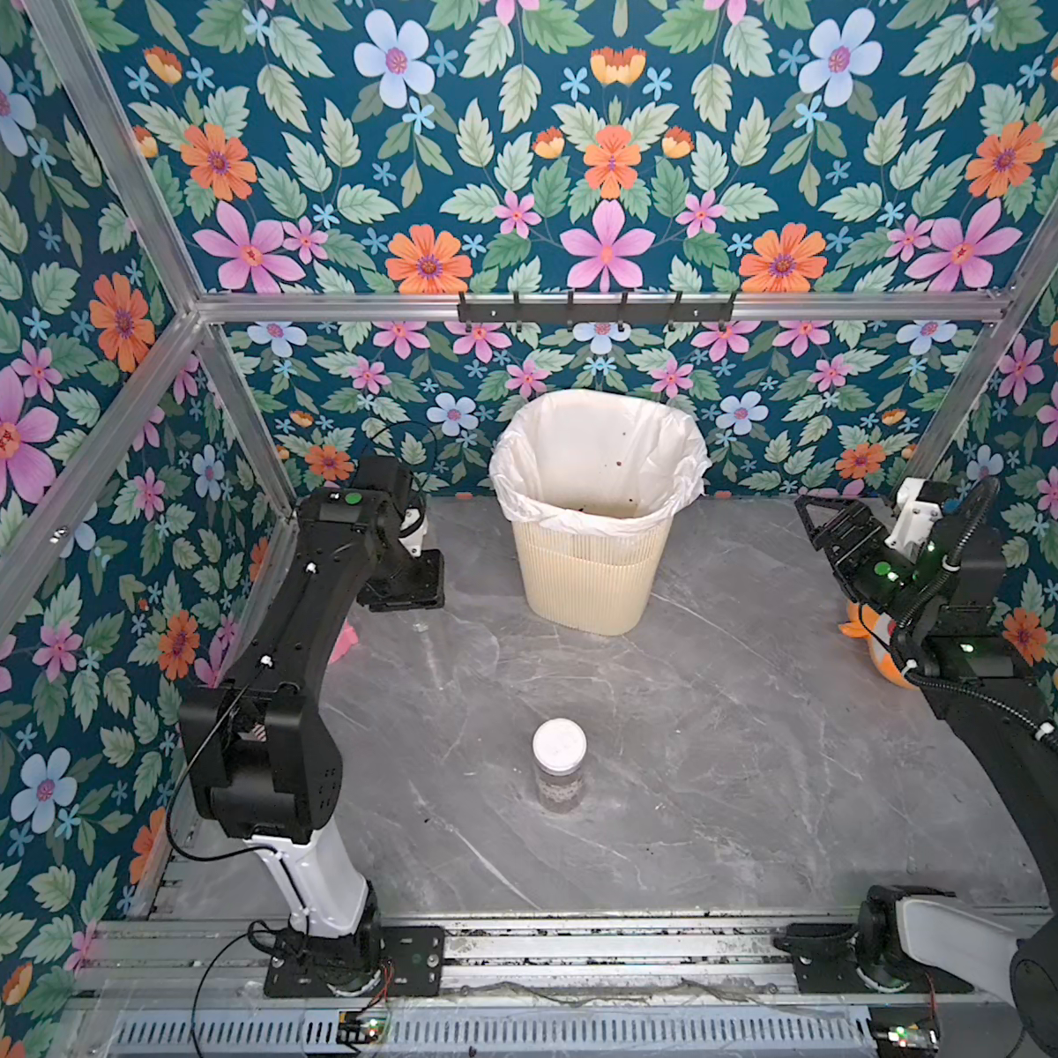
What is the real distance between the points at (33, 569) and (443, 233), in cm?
62.8
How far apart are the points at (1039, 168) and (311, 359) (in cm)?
104.1
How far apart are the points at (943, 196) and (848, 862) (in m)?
0.873
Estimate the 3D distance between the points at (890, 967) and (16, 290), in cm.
116.4
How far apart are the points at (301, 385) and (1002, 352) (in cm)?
110.6
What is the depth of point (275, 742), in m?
0.459
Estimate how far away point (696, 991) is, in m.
0.734
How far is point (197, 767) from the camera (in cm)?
47.6
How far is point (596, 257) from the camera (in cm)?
90.6
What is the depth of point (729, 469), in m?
1.220
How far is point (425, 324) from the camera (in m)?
0.988
